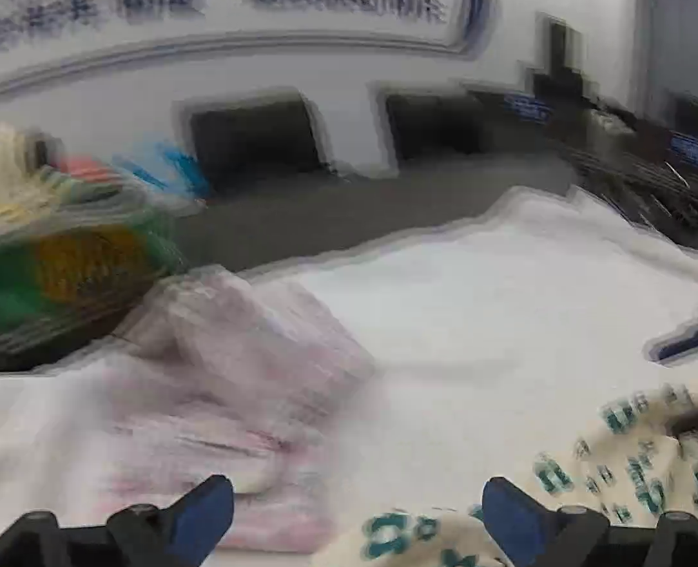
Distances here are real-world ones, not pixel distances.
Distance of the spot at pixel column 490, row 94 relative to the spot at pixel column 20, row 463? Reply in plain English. Measured in 3D, the distance from the spot at pixel column 20, row 463 to the spot at pixel column 490, row 94 is 10.7 ft.
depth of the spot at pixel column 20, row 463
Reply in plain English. From where the picture was taken, the spot at pixel column 20, row 463 is about 0.9 ft away.
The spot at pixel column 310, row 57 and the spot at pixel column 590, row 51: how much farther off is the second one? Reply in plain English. The range offset of the spot at pixel column 590, row 51 beyond the spot at pixel column 310, row 57 is 3.4 ft.
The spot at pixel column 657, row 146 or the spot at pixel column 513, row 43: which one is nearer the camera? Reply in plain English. In the comparison between the spot at pixel column 657, row 146 and the spot at pixel column 513, row 43, the closer to the camera is the spot at pixel column 657, row 146.
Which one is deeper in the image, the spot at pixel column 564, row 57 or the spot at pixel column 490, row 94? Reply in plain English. Looking at the spot at pixel column 490, row 94 and the spot at pixel column 564, row 57, the one further back is the spot at pixel column 564, row 57.
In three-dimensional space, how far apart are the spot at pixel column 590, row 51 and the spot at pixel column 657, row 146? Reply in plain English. distance from the spot at pixel column 590, row 51 to the spot at pixel column 657, row 146 is roughly 7.2 ft
